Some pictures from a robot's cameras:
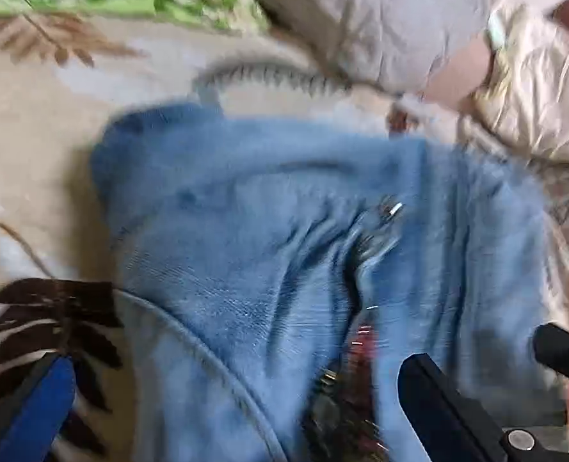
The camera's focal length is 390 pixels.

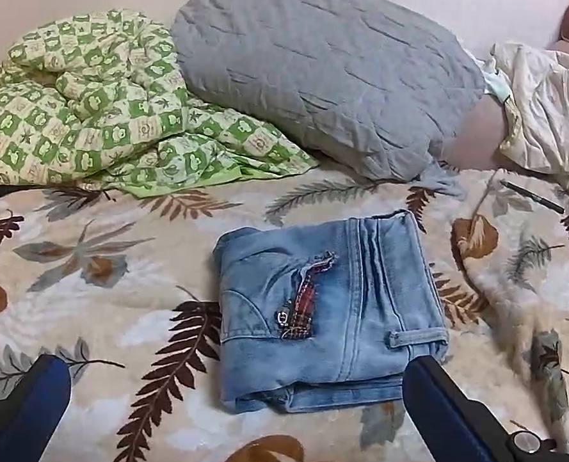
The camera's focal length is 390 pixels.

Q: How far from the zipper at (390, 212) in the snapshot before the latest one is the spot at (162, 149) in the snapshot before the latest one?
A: Looks like 3.8 in.
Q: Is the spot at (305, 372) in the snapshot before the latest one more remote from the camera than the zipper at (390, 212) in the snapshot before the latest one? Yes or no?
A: No
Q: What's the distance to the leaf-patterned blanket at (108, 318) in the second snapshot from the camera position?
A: Looks like 14.5 in.
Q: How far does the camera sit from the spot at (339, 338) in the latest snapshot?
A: About 12.1 in from the camera.
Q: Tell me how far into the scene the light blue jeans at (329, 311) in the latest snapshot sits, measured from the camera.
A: Its depth is about 13.2 in.
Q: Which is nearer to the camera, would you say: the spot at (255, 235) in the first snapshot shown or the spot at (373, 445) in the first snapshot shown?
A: Pretty sure it's the spot at (373, 445) in the first snapshot shown.
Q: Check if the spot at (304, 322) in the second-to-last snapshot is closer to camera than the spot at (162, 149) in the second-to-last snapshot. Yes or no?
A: Yes
